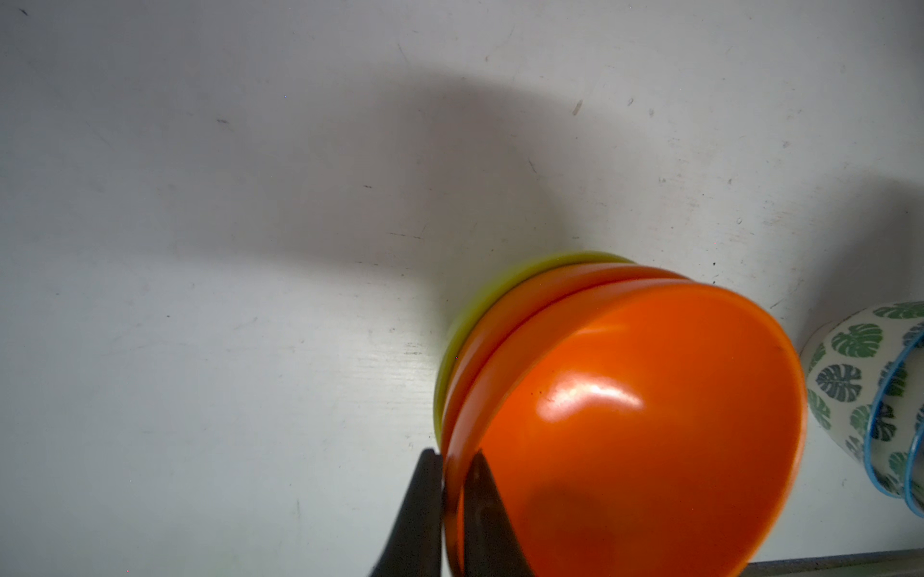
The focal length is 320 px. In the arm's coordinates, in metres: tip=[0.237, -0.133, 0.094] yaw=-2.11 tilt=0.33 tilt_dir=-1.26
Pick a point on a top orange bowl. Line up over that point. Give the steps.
Top orange bowl: pixel (649, 425)
Spot straight below the gripper: (424, 347)
Gap right in the image ≈ 0.082 m
Gap up in the image ≈ -0.010 m
Image right, in the arm's axes = (cos(yaw), sin(yaw)) = (cos(-2.11), sin(-2.11)) = (-0.513, -0.858)
Image up, in the arm's axes = (-sin(yaw), cos(yaw)) = (0.858, -0.513)
Move = gap right × image right + gap up × image up = 0.082 × (-0.513, -0.858) + (-0.010) × (0.858, -0.513) = (-0.051, -0.065) m
Goal = tip + move = (0.237, -0.133) + (-0.051, -0.065) = (0.186, -0.198) m
Distance to move = √((-0.051)² + (-0.065)²) = 0.083 m
Lined up already (within 0.02 m)? 0.083 ≥ 0.02, so no
